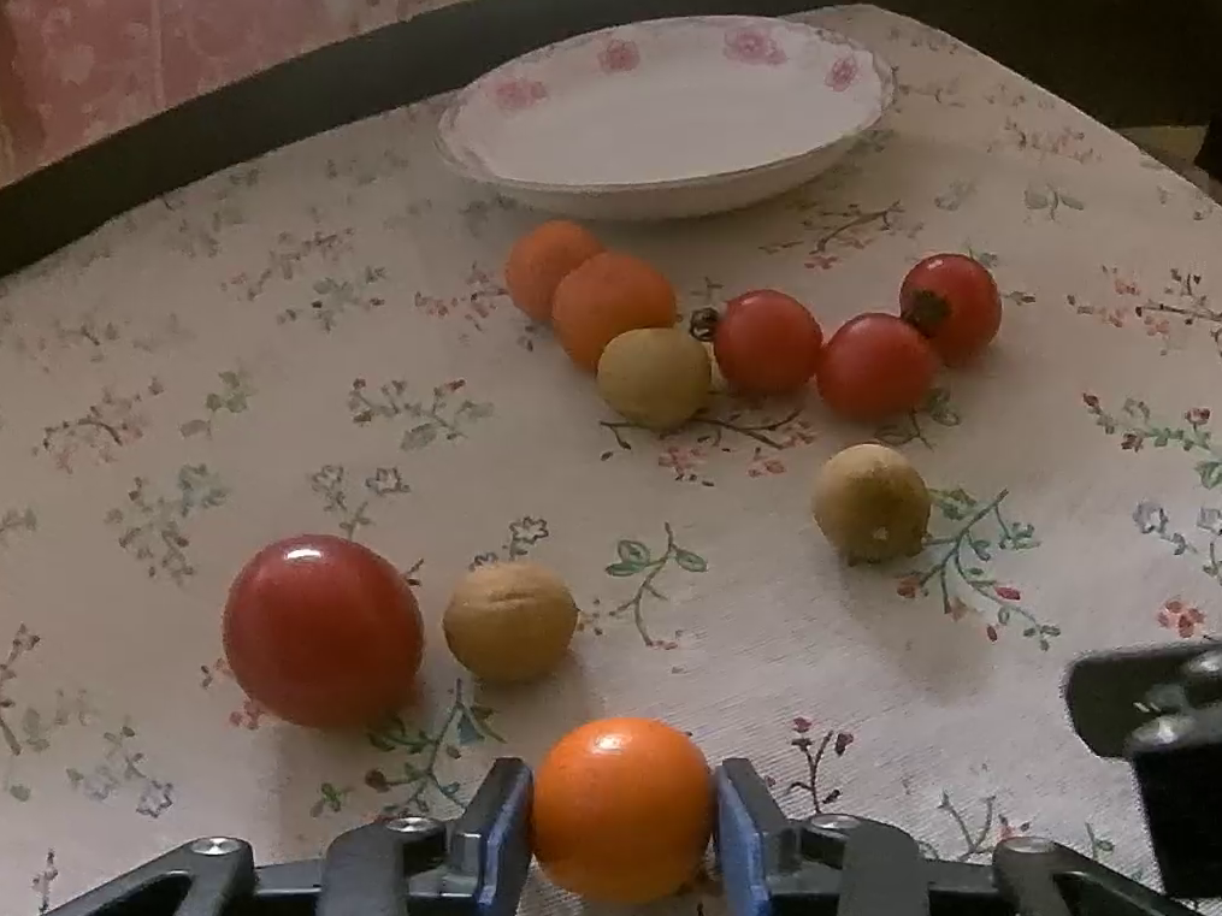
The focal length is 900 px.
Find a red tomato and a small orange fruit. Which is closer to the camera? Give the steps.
Red tomato: pixel (319, 619), depth ≈ 17.0 cm
Small orange fruit: pixel (620, 804), depth ≈ 14.4 cm
Comparison: 14.4 < 17.0
Answer: small orange fruit
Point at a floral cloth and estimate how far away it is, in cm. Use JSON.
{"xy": [5, 707], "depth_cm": 20.6}
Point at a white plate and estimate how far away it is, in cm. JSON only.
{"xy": [701, 114], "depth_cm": 35.4}
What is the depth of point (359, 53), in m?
0.39
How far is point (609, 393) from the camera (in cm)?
23.3
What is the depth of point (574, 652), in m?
0.20
